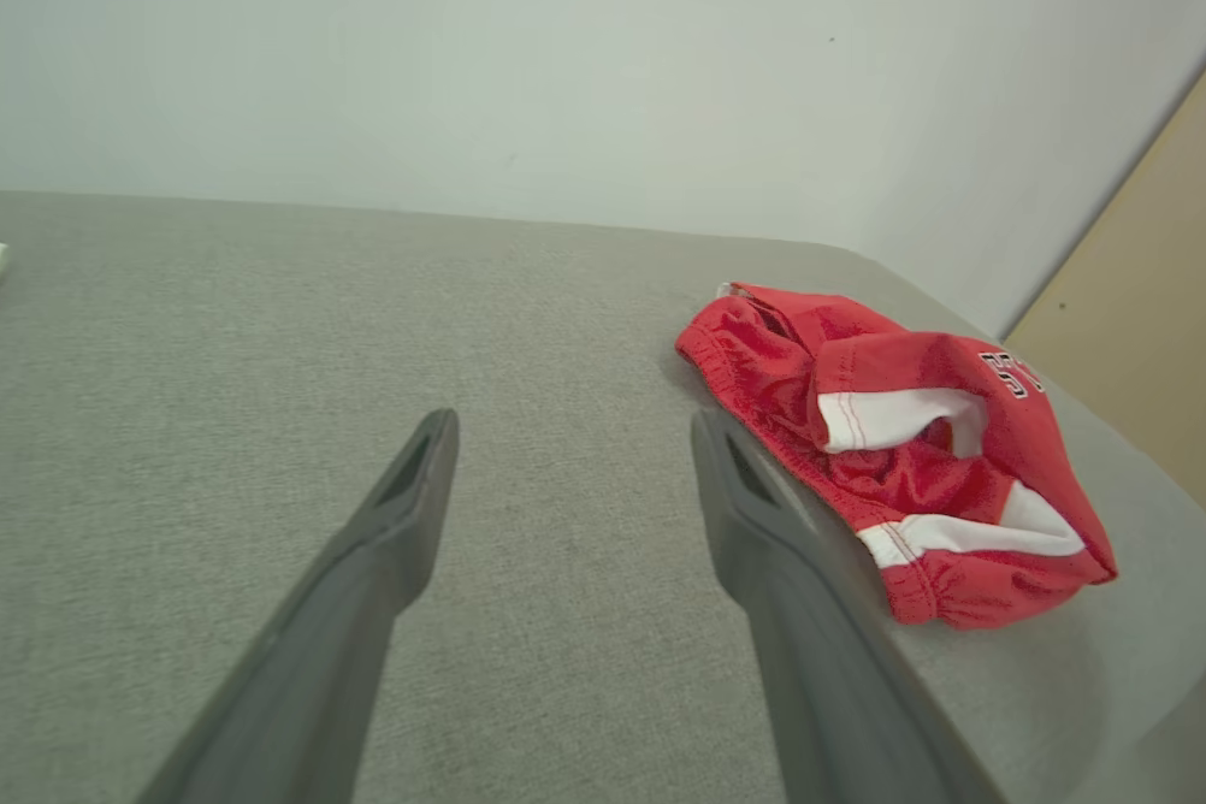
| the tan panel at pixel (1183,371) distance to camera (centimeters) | 104.3 |
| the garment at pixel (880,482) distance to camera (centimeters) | 27.8 |
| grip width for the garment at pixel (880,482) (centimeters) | 10.7 |
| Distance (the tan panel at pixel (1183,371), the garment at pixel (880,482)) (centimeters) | 126.5 |
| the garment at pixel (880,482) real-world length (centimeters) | 18.9 |
